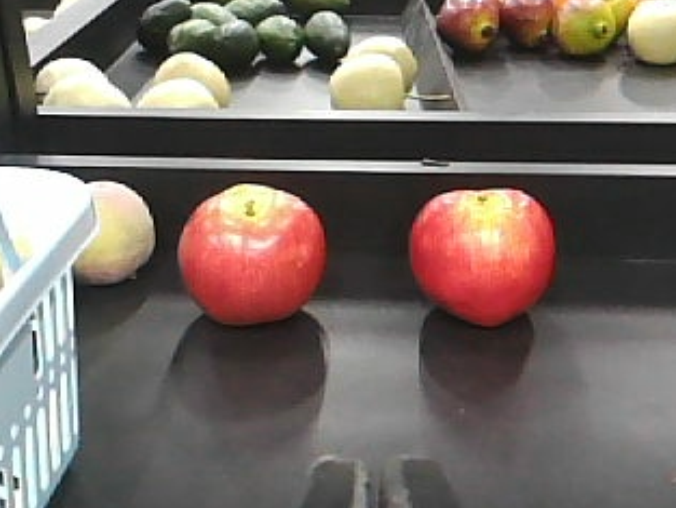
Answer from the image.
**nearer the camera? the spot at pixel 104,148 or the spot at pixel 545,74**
the spot at pixel 104,148

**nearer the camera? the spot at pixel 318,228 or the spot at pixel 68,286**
the spot at pixel 68,286

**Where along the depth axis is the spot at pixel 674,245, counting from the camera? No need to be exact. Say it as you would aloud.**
eighty-two centimetres

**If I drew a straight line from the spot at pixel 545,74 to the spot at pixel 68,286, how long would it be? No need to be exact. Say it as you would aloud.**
eighty-nine centimetres

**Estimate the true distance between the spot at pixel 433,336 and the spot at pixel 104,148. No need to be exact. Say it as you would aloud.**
thirty-eight centimetres

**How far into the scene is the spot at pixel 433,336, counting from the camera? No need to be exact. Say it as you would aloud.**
seventy-two centimetres

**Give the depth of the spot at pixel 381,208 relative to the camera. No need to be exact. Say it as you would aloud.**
eighty-two centimetres

